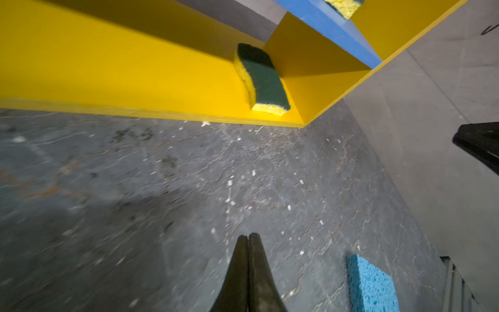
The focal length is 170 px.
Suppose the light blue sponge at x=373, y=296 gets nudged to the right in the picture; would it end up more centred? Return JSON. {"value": "no"}
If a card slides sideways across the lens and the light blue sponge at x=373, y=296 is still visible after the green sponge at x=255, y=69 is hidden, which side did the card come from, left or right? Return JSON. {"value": "left"}
